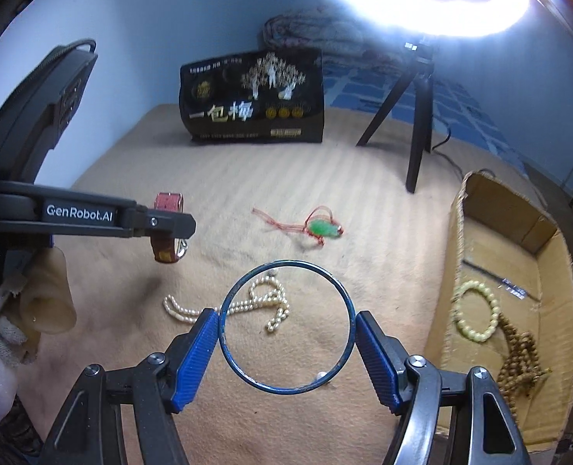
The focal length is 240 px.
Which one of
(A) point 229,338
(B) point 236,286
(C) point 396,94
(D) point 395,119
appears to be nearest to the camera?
(B) point 236,286

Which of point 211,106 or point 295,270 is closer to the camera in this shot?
point 295,270

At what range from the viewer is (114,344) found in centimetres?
17.2

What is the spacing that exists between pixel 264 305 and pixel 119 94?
0.648 m

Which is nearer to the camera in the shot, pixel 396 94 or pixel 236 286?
pixel 236 286

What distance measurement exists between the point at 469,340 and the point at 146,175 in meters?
0.487

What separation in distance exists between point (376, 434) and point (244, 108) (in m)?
0.425

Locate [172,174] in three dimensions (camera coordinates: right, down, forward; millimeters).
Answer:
(-179, -94, 337)

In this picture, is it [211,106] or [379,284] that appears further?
[211,106]

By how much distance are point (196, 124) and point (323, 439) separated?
1.464 feet

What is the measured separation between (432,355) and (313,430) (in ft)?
0.327

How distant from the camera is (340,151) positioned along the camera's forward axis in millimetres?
343

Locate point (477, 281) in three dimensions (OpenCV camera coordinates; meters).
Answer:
(0.195, 0.046, 0.181)

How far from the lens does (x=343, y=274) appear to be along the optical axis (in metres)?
0.210

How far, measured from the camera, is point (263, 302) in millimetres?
194

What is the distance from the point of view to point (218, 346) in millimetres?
174

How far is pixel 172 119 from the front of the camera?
49.4 cm

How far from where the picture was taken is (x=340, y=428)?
0.126 m

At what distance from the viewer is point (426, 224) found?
242 mm

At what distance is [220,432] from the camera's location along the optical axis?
0.417 feet

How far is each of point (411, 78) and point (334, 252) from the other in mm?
252

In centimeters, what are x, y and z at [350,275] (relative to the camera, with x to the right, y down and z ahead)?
(5.8, 3.8, 20.8)

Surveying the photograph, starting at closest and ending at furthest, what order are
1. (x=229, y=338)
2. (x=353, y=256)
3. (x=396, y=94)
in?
(x=229, y=338)
(x=353, y=256)
(x=396, y=94)
